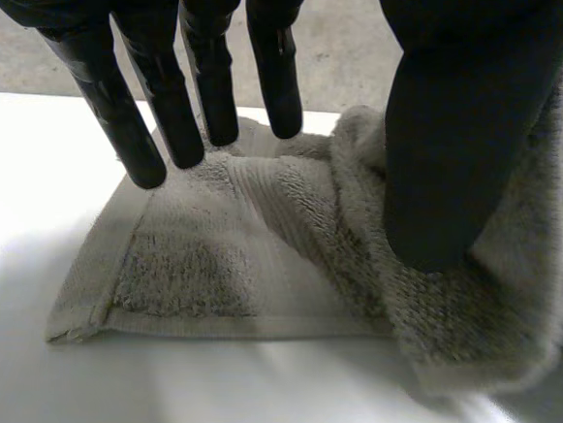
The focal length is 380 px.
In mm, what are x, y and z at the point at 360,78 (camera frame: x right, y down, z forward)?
(170, -286, 821)

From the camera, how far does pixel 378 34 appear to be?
2.624ft

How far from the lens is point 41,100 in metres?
0.52

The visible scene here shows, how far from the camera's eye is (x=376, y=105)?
0.87 metres

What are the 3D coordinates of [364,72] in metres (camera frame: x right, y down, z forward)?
(0.178, -0.299, 0.821)

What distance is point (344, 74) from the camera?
0.80m

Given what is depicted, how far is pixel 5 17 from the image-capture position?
49.9 cm

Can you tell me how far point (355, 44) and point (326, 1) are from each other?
0.352 ft

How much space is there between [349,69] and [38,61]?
1.844ft

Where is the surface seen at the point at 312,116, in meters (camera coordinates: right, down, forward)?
(0.060, -0.184, 0.745)

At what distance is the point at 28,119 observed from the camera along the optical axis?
1.519 feet

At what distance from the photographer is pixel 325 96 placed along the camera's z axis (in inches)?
31.31

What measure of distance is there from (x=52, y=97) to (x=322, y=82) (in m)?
0.49

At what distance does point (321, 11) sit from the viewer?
0.72m

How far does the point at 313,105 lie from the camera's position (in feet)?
2.59
